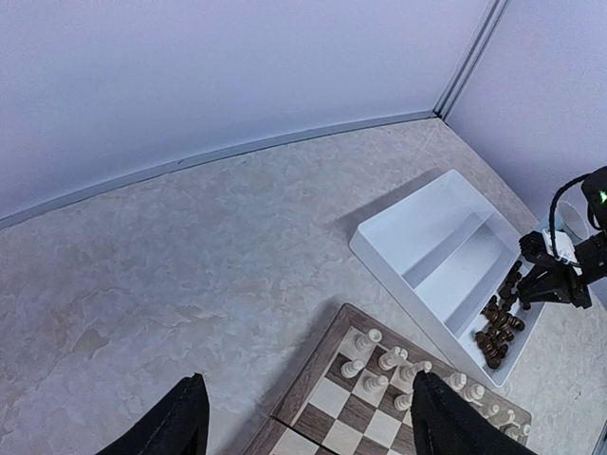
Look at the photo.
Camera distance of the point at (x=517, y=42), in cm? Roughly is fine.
55

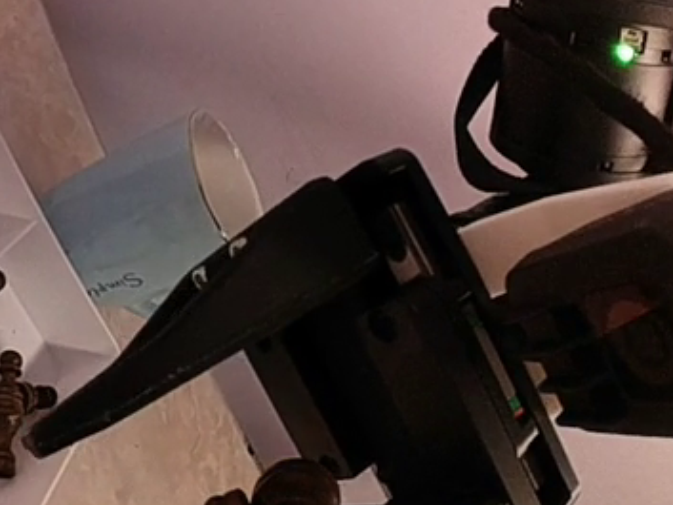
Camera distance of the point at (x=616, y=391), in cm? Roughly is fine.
10

